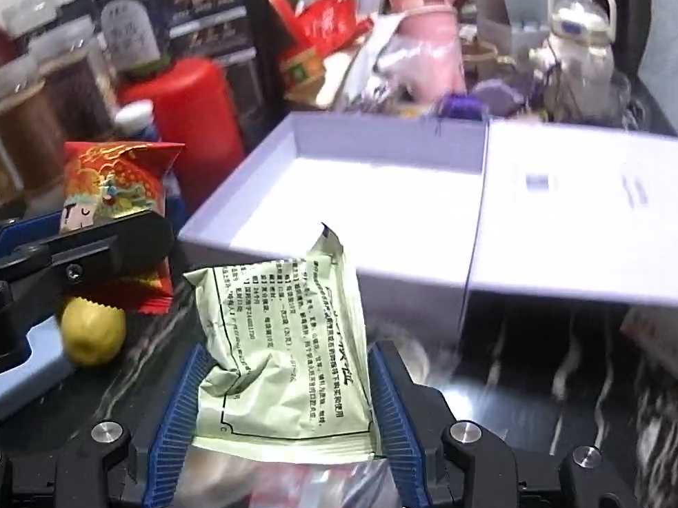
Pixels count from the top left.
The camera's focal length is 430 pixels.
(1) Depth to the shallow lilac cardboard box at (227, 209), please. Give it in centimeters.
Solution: Approximately 38.8cm
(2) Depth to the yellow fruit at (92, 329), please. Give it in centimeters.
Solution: Approximately 29.0cm
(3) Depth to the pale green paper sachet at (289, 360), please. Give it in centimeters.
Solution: Approximately 11.9cm
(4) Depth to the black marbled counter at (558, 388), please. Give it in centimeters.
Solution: Approximately 22.3cm
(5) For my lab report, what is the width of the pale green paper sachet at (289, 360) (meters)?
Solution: Approximately 0.045m
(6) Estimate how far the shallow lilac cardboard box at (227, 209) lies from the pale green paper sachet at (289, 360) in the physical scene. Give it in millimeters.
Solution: Approximately 281mm
